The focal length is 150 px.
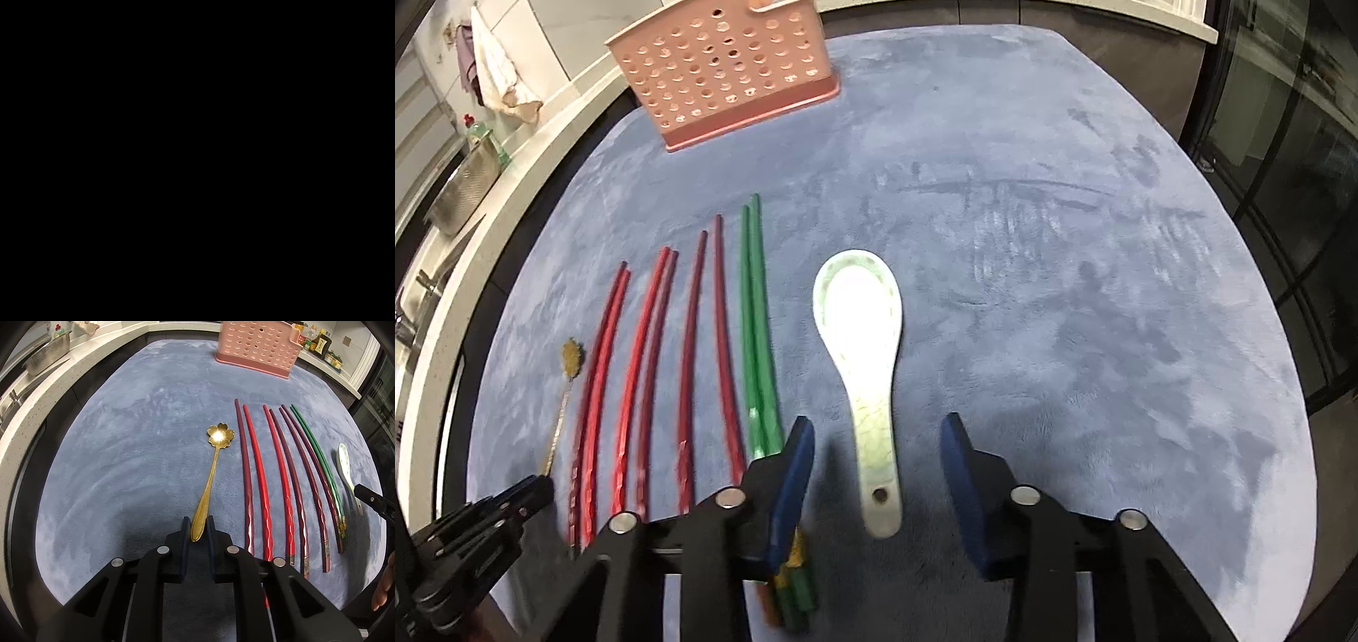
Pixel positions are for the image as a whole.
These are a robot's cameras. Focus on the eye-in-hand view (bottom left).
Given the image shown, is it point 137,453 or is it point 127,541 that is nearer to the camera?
point 127,541

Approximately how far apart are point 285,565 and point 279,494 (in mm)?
93

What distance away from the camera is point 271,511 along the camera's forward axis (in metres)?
0.133

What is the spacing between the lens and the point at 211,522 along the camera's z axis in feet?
0.350

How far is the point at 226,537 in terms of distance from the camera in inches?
3.58

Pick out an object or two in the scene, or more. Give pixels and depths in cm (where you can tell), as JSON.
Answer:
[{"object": "pink holder", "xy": [257, 345]}, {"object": "gold spoon", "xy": [210, 481], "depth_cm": 14.0}, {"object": "soft blue mat", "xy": [123, 457], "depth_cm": 14.5}]

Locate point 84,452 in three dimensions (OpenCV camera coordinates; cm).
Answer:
(-13.9, -3.5, 14.6)

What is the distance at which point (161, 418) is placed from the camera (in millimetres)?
169

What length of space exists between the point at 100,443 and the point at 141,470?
0.073 m

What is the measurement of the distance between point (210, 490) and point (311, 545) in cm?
12.9

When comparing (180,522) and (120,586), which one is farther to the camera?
(180,522)

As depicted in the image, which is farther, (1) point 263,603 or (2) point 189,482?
(2) point 189,482

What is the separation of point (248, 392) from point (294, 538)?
21.9cm

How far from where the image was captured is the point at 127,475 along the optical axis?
137 mm

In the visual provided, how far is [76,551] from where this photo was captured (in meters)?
0.103

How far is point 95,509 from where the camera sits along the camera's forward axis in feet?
0.399

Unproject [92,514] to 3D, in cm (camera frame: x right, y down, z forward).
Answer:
(-10.3, 3.3, 11.9)

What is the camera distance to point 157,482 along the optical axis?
0.137m
